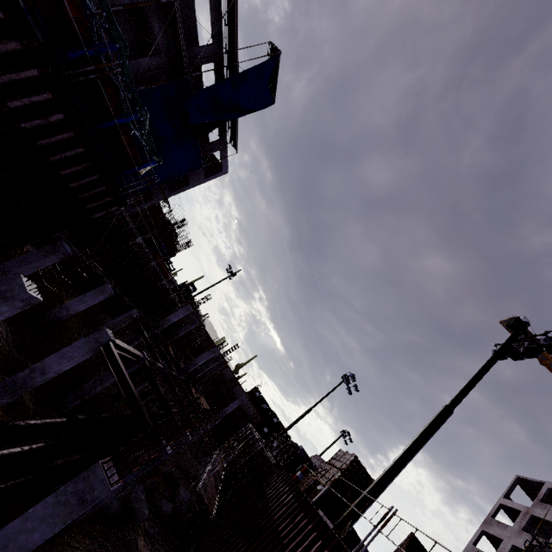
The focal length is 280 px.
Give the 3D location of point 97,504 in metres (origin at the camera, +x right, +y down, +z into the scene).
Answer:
(-5.87, 7.51, 9.05)

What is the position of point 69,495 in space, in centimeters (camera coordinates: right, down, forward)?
(-397, 422, 531)

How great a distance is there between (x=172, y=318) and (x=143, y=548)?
1736 centimetres

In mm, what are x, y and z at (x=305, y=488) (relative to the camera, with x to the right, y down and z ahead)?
(1326, 9472, 12297)

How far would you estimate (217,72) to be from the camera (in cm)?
2181

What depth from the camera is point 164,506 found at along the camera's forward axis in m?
15.0

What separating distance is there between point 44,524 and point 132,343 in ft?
73.2

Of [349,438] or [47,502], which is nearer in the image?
[47,502]

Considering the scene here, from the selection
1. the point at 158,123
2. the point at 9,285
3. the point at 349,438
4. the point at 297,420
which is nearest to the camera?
the point at 9,285

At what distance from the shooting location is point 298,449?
17.8 metres

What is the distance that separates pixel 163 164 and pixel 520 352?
2656cm

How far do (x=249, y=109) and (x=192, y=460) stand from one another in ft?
107

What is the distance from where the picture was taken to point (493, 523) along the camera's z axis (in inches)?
1262

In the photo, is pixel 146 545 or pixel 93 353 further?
pixel 146 545

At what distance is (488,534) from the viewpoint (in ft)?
107

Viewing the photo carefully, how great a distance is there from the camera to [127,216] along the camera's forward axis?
21.0 meters

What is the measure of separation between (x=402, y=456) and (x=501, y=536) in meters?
37.2

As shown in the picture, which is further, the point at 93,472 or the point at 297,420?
the point at 297,420

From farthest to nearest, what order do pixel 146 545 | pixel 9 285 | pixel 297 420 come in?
pixel 297 420 → pixel 146 545 → pixel 9 285

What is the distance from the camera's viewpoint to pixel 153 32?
62.2 feet

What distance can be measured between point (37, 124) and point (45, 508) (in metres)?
8.34

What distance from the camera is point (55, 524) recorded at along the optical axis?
16.8ft

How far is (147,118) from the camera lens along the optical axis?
348 inches
